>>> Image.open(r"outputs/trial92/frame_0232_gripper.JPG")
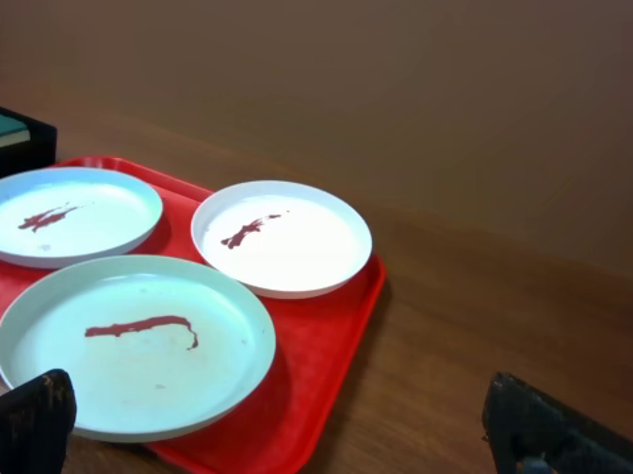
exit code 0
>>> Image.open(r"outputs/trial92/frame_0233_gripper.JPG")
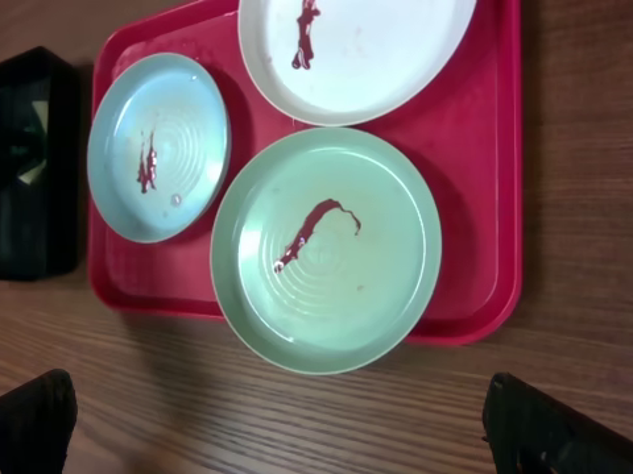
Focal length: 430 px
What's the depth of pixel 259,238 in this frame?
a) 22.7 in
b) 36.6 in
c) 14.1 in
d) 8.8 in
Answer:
c)
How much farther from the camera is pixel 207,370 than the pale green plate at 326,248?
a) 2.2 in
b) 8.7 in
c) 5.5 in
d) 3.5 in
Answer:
a)
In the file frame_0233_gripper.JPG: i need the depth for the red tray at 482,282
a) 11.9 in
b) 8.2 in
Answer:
a)
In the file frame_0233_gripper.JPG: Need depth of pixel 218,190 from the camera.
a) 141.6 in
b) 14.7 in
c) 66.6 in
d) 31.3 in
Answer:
b)
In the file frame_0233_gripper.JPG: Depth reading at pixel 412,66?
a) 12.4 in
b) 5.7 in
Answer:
a)
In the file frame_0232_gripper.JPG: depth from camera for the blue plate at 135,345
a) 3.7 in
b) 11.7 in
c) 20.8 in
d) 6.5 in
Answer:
b)
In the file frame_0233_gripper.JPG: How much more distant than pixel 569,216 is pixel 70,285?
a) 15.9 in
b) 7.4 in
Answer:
b)
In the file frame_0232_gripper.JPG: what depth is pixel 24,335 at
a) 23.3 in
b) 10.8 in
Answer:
b)
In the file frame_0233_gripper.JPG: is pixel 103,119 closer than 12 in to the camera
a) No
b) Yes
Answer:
a)
